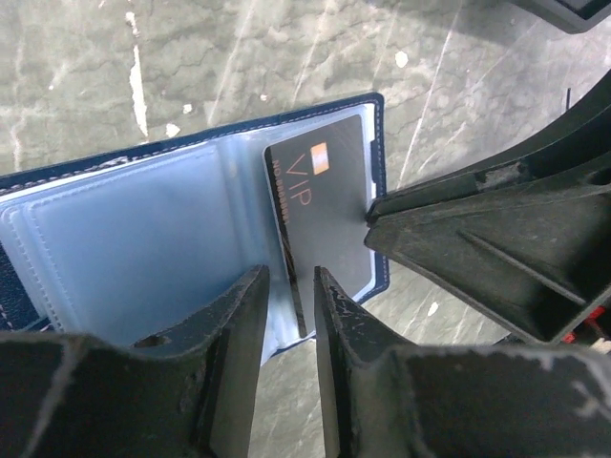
* **required lateral move for the card holder at (119, 248):** Left.
* **the dark VIP card at (315, 167) along-axis offset from the jaw tips:** 3 cm.
